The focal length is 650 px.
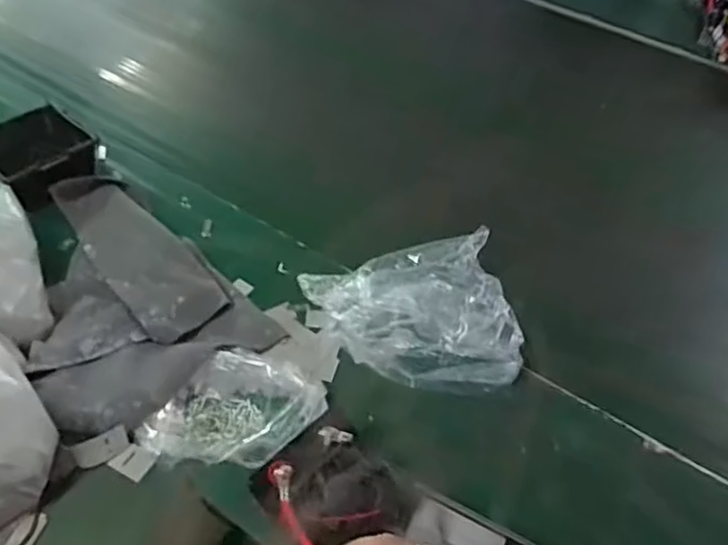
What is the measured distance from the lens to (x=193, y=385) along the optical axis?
24.32 inches

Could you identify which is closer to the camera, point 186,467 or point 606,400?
point 186,467

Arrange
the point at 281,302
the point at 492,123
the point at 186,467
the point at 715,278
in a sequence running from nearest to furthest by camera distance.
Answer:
the point at 186,467, the point at 281,302, the point at 715,278, the point at 492,123

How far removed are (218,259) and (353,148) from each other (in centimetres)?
83.2

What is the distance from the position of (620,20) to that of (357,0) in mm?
569

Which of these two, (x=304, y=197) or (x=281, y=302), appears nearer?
(x=281, y=302)

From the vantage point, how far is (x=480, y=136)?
4.713 feet

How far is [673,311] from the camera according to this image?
1.344 metres

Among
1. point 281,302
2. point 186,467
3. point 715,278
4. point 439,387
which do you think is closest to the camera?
point 186,467

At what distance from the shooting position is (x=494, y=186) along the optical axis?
1425 mm

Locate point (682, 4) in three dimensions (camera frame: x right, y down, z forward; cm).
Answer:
(64.9, -54.5, 131.2)

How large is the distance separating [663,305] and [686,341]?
8.5 centimetres

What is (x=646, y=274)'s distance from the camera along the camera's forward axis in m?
1.357

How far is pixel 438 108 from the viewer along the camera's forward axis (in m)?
1.472

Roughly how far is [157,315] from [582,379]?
1.105 meters

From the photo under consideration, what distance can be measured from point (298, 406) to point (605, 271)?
37.29 inches

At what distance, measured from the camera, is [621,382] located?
1.454 meters

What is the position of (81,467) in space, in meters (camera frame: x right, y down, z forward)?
(-0.238, 0.164, 0.556)

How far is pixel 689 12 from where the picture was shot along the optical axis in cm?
129.6

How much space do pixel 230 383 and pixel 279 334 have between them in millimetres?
73

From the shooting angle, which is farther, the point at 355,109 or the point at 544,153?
the point at 355,109

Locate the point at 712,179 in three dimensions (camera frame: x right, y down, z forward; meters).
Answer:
(0.690, -0.185, 1.284)

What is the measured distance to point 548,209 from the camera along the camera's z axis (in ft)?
4.509
